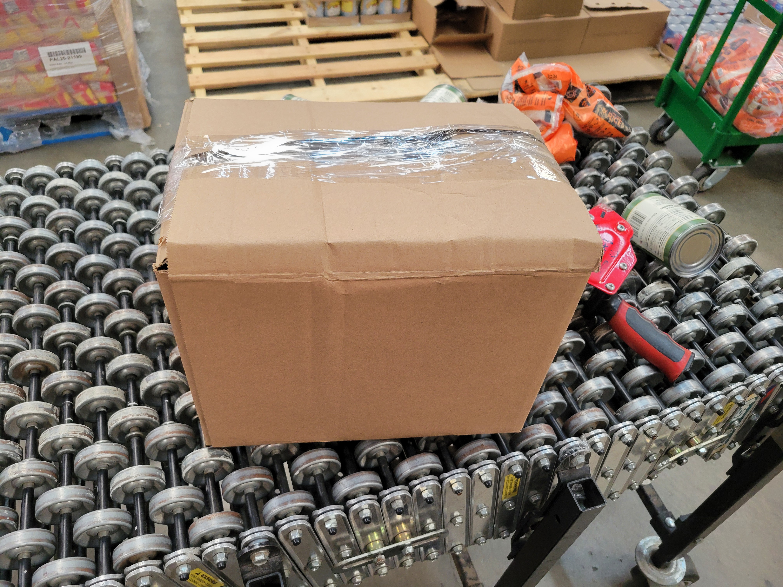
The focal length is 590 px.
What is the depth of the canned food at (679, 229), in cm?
79.2
